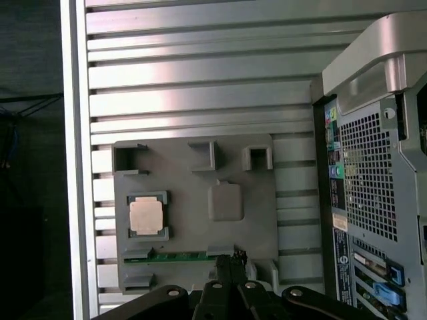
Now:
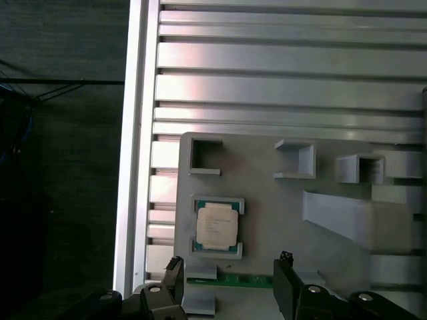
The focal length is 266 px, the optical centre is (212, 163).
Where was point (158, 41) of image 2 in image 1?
[88, 67]
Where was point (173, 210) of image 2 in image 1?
[114, 206]
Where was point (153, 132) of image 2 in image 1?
[91, 144]
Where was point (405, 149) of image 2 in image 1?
[301, 136]
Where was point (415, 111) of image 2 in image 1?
[306, 103]
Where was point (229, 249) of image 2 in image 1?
[157, 232]
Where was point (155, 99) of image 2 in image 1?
[90, 116]
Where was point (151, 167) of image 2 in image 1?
[92, 173]
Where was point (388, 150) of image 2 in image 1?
[287, 138]
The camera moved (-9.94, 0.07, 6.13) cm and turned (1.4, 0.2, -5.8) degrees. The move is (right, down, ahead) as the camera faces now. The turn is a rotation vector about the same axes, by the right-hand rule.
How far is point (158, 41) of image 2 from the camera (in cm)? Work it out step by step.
Same point in image 1: (88, 67)
Lens distortion: small
Corrected for the turn = (88, 67) rotated by (-1.4, -0.2, 5.8) degrees = (98, 62)
Shift in x = 98 - 158 = -60 px
Pixels from centre = 98 - 212 = -114 px
Depth = (focal length · move right - pixels from centre · move ahead) / shift = (266 · (-9.94) - (-114) · 6.13) / (-60) = (-2644.04 - (-698.82)) / (-60) = -1945.22 / (-60) = 32.4 cm
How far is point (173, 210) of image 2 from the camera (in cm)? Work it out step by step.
Same point in image 1: (114, 206)
Lens distortion: small
Corrected for the turn = (114, 206) rotated by (-1.4, -0.2, 5.8) degrees = (108, 203)
Shift in x = 108 - 173 = -65 px
Pixels from centre = 108 - 212 = -104 px
Depth = (focal length · move right - pixels from centre · move ahead) / shift = (266 · (-9.94) - (-104) · 6.13) / (-65) = (-2644.04 - (-637.52)) / (-65) = -2006.52 / (-65) = 30.9 cm
